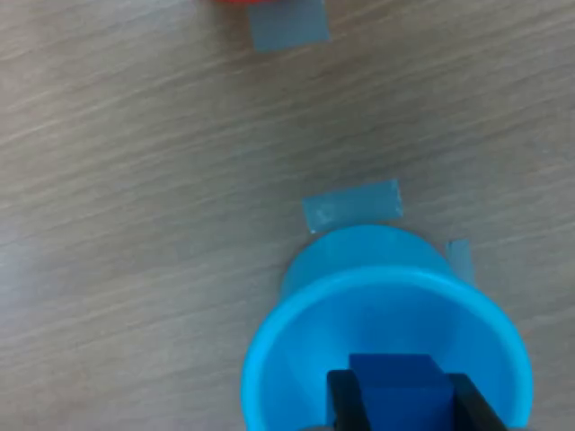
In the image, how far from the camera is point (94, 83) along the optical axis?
9.43 inches

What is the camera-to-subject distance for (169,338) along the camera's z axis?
0.28 metres

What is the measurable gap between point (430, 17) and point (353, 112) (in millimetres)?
48

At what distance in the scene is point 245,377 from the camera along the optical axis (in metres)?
0.19

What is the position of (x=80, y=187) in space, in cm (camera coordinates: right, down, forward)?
(-9.5, -1.4, 25.4)

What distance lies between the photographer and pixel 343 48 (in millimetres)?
229

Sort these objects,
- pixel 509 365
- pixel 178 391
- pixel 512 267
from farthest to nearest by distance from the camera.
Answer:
pixel 178 391, pixel 512 267, pixel 509 365

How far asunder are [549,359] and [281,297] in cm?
14.0

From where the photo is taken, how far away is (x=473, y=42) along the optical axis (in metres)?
0.23

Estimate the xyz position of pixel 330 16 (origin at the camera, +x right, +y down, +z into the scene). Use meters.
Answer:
(0.018, -0.082, 0.225)

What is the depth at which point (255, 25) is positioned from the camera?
0.23m

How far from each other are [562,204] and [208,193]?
0.514 ft

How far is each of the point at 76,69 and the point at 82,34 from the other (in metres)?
0.01

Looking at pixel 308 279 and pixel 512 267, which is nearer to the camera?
pixel 308 279

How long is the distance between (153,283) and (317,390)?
93 mm

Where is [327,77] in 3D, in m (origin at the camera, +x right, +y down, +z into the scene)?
(0.017, -0.059, 0.233)

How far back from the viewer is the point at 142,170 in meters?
0.25

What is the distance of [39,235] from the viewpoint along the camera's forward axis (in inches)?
10.33

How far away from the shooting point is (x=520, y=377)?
185 millimetres

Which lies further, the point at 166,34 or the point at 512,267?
the point at 512,267

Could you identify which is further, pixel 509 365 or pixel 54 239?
pixel 54 239

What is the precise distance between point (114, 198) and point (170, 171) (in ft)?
0.10

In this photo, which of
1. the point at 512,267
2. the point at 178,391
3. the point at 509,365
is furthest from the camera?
the point at 178,391
